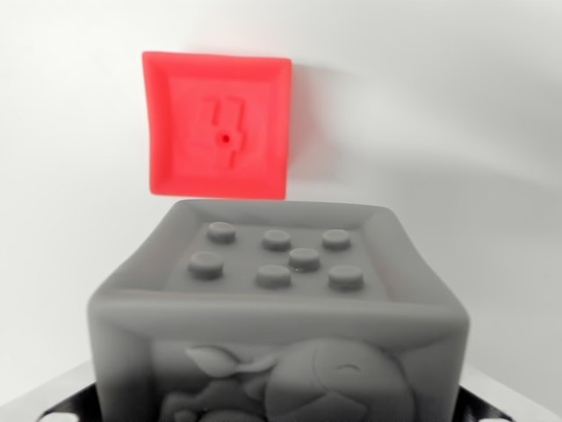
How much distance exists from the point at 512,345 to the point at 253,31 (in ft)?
0.72

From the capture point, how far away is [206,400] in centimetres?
7.4

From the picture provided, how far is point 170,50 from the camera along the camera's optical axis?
0.687 feet

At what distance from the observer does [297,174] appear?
0.23 metres

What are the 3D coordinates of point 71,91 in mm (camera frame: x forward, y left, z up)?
(215, 104, 58)

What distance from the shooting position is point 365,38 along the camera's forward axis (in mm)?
207

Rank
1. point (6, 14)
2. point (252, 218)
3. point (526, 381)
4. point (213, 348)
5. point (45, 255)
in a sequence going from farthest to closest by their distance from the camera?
point (526, 381) > point (45, 255) > point (6, 14) > point (252, 218) > point (213, 348)

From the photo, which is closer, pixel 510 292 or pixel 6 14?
pixel 6 14

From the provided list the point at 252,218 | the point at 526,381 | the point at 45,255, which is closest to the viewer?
the point at 252,218

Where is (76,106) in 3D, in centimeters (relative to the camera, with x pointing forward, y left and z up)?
(21.7, 10.2, 5.1)

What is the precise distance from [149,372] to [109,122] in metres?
0.17

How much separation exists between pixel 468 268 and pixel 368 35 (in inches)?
5.16

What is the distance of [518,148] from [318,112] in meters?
0.10

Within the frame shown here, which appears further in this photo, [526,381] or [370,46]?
[526,381]

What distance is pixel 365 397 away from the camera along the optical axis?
7.0cm

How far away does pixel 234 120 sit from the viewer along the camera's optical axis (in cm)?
17.1

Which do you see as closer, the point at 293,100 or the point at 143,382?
the point at 143,382

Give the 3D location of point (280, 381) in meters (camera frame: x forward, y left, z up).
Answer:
(0.070, 0.001, -0.027)

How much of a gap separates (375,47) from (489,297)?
0.15 m

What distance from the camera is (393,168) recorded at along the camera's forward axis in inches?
8.84

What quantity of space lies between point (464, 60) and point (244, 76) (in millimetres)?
110

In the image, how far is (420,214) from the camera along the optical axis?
0.23 metres

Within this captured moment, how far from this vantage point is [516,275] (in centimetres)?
24.1
